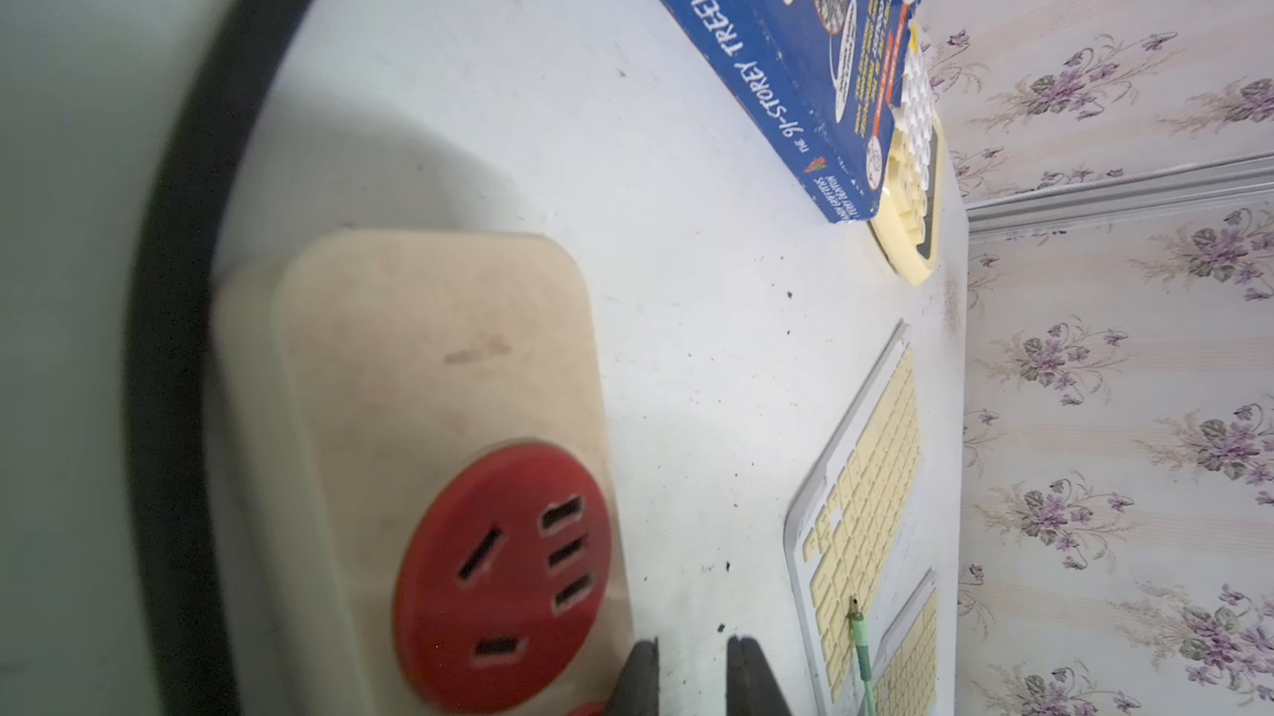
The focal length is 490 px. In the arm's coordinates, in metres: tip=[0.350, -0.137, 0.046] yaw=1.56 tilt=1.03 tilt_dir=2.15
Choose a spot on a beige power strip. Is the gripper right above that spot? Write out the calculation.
Beige power strip: pixel (404, 351)
Going straight down, the gripper lands at: (566, 612)
Error right in the image ≈ -0.048 m
Error up in the image ≈ 0.053 m
Image right, in the arm's axes = (cos(yaw), sin(yaw)) = (cos(1.56), sin(1.56)) = (0.011, 1.000)
Image up, in the arm's axes = (-sin(yaw), cos(yaw)) = (-1.000, 0.011)
Move = error right × image right + error up × image up = -0.048 × (0.011, 1.000) + 0.053 × (-1.000, 0.011) = (-0.054, -0.047) m
New position = tip + move = (0.350, -0.137) + (-0.054, -0.047) = (0.296, -0.184) m
Distance to move = √((-0.054)² + (-0.047)²) = 0.072 m
Lined up (within 0.02 m)? 0.072 ≥ 0.02, so no
